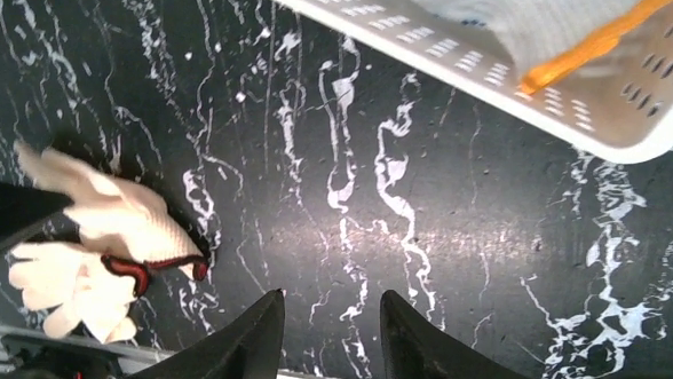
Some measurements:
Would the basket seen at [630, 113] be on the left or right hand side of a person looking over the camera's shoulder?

right

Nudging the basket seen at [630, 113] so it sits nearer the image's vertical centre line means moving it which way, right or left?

left

